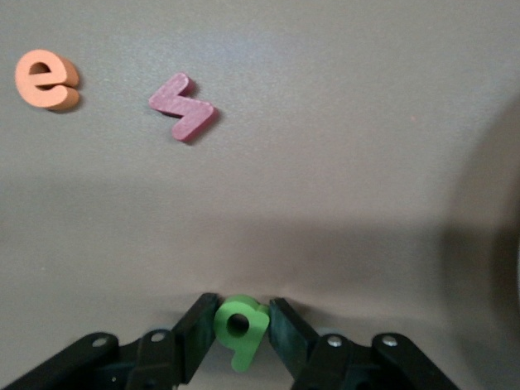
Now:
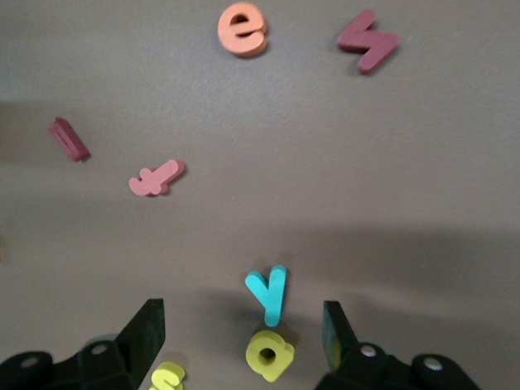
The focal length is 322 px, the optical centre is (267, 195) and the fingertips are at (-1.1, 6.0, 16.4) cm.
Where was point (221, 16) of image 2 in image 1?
[18, 63]
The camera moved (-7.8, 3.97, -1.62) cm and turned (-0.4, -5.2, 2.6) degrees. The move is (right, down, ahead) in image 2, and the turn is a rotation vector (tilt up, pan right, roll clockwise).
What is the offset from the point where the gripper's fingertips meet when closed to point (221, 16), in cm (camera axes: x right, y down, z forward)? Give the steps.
Match in image 1: (18, 63)
Lens distortion: small
Corrected for the turn = (18, 63) rotated by (0.4, 5.2, -2.6) degrees = (56, 79)
Disparity in x = 56 - 221 = -165 px
Pixels from centre = 56 - 267 = -211 px
Depth = (focal length * move right - pixels from centre * move ahead) / disparity = (322 * (-7.8) - (-211) * (-1.62)) / (-165) = (-2511.6 - 341.82) / (-165) = -2853.42 / (-165) = 17.3 cm
Right of the camera ~ -2.5 cm
Down from the camera ~ -9.8 cm
From the fingertips = (right, down, depth) - fingertips = (-2.5, -9.8, 17.3) - (-1.1, 6.0, 16.4) = (-1.4, -15.8, 0.9) cm
Between the fingers? no
